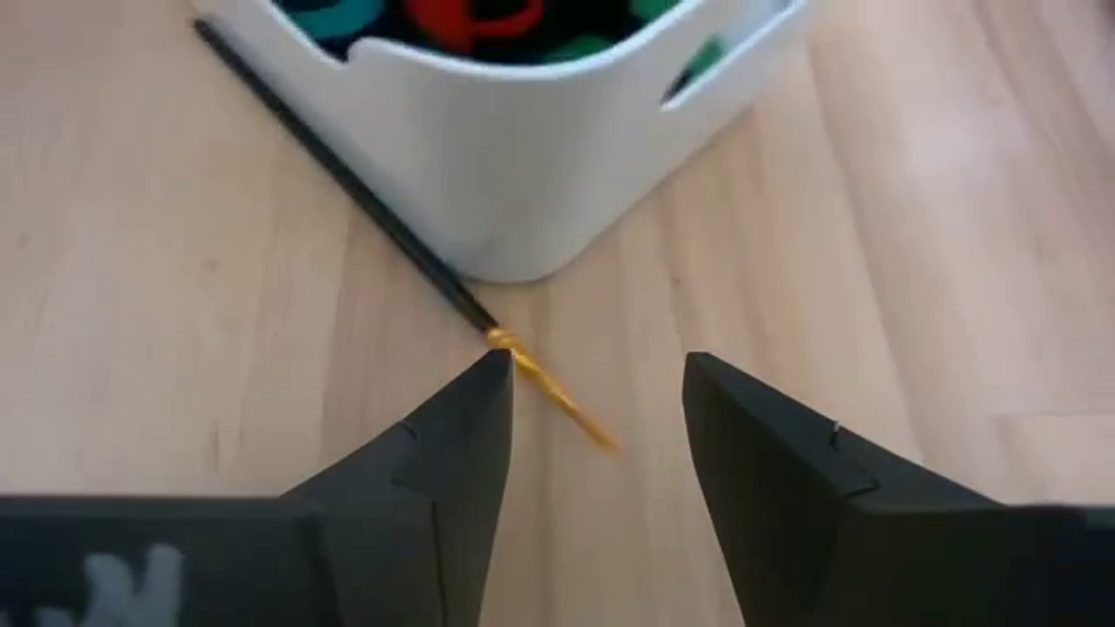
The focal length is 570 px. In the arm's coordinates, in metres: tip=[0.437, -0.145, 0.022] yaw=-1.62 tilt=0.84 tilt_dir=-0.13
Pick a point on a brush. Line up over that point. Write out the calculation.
Brush: pixel (408, 242)
Spot straight below the gripper: (586, 447)
Error right in the image ~ -0.047 m
Error up in the image ~ 0.050 m
Image right, in the arm's axes = (cos(yaw), sin(yaw)) = (cos(-1.62), sin(-1.62)) = (-0.049, -0.999)
Image up, in the arm's axes = (-sin(yaw), cos(yaw)) = (0.999, -0.049)
Move = error right * image right + error up * image up = -0.047 * (-0.049, -0.999) + 0.050 * (0.999, -0.049) = (0.052, 0.045) m
Target = tip + move = (0.437, -0.145) + (0.052, 0.045) = (0.489, -0.100) m
Distance to move = sqrt(0.052**2 + 0.045**2) = 0.069 m
Lined up before the move (within 0.02 m)? 0.069 >= 0.02, so no
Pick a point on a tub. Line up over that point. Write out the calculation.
Tub: pixel (521, 157)
Spot straight below the gripper: (586, 447)
Error right in the image ~ -0.019 m
Error up in the image ~ 0.030 m
Image right, in the arm's axes = (cos(yaw), sin(yaw)) = (cos(-1.62), sin(-1.62)) = (-0.049, -0.999)
Image up, in the arm's axes = (-sin(yaw), cos(yaw)) = (0.999, -0.049)
Move = error right * image right + error up * image up = -0.019 * (-0.049, -0.999) + 0.030 * (0.999, -0.049) = (0.031, 0.018) m
Target = tip + move = (0.437, -0.145) + (0.031, 0.018) = (0.468, -0.127) m
Distance to move = sqrt(0.031**2 + 0.018**2) = 0.036 m
Lined up before the move (within 0.02 m)? 0.036 >= 0.02, so no
